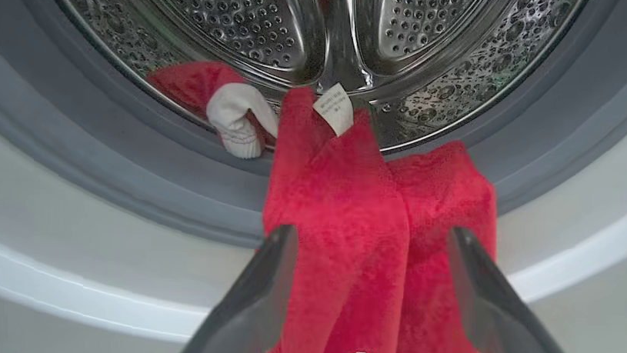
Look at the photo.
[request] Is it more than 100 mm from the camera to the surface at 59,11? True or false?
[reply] True.
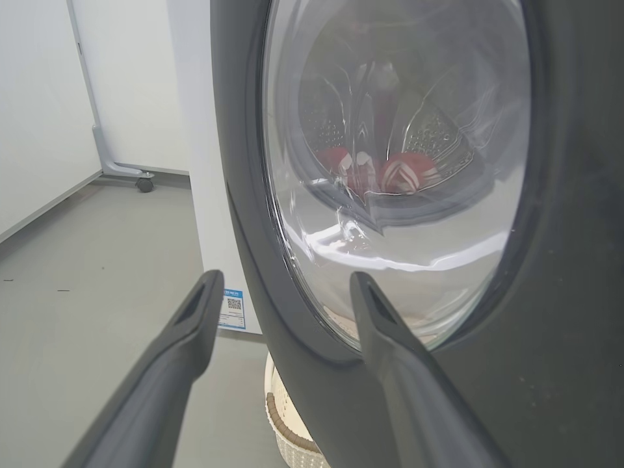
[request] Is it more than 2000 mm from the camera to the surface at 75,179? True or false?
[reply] False.
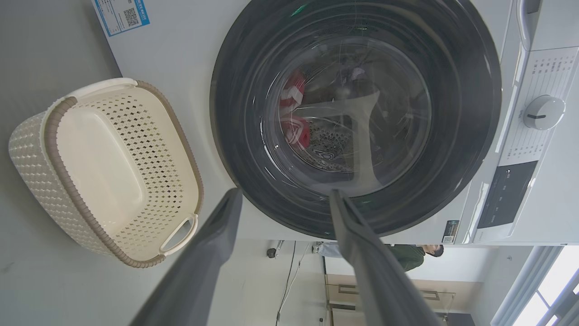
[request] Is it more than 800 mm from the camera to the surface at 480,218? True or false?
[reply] False.
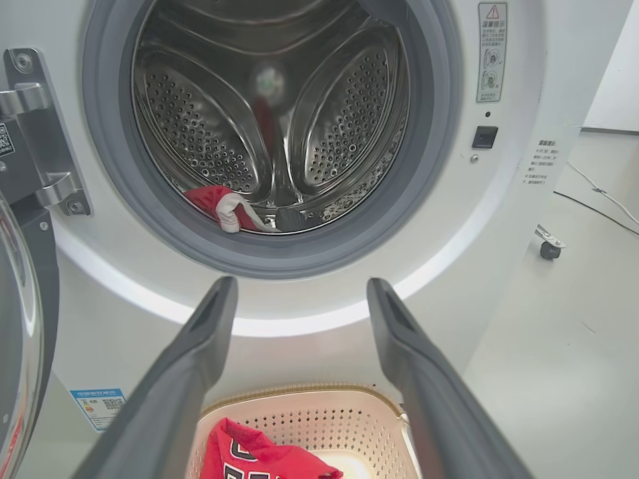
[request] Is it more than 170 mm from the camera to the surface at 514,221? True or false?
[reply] True.
